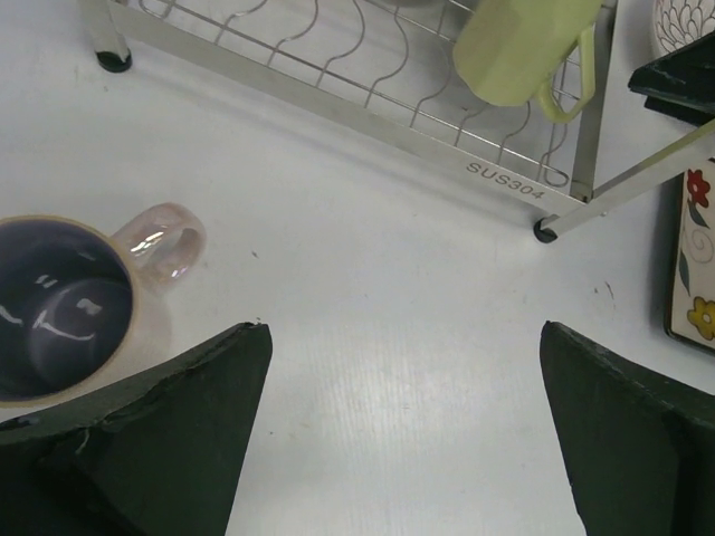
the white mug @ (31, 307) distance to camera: 31.3 cm.
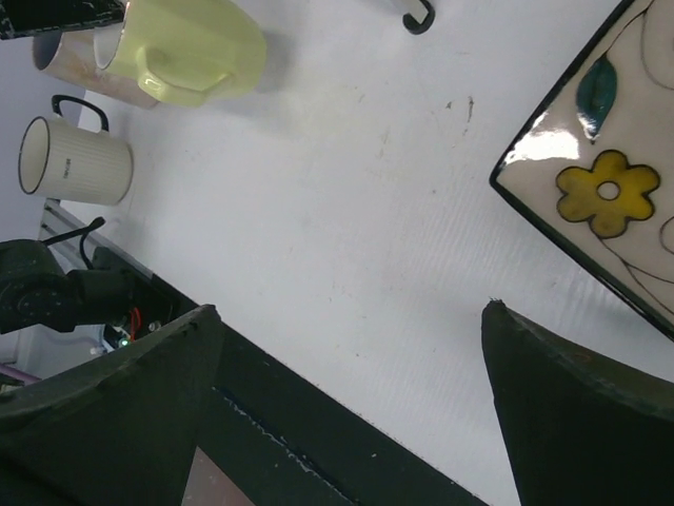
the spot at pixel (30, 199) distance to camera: 72.3 cm.
